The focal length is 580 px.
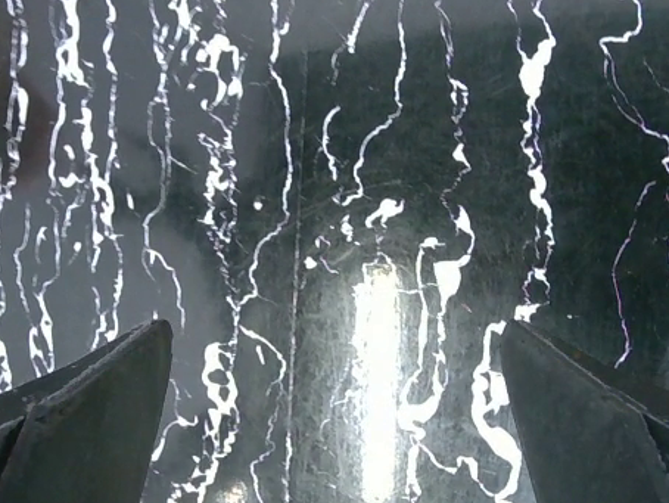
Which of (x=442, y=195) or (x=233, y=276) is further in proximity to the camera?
(x=233, y=276)

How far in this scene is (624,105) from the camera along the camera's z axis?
0.855 ft

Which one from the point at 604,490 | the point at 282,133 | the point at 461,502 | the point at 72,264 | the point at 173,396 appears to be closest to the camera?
the point at 604,490

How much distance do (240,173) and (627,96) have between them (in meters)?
0.21

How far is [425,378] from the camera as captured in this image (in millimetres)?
303

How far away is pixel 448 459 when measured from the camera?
0.977 feet

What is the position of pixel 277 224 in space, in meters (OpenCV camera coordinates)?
(-0.033, -0.016, 0.341)

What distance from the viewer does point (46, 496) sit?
0.09 metres

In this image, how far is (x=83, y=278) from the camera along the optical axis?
411mm

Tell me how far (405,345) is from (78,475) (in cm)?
22.6

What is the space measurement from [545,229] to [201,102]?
0.22 metres

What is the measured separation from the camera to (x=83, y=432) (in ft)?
0.32

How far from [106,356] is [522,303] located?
0.21m

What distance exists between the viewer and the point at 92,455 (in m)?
0.10

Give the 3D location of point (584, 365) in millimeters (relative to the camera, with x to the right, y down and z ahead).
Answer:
(48, 22, 110)

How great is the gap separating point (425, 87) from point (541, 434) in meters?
0.22

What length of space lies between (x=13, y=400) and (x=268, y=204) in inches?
10.07

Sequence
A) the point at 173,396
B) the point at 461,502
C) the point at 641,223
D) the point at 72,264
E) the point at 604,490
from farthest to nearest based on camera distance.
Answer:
the point at 72,264, the point at 173,396, the point at 461,502, the point at 641,223, the point at 604,490

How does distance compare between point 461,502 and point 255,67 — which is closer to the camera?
point 461,502

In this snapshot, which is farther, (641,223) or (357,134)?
(357,134)

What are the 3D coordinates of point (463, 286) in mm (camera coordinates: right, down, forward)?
(66, 18, 294)

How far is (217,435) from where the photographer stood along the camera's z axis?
362 mm

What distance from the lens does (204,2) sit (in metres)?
0.36
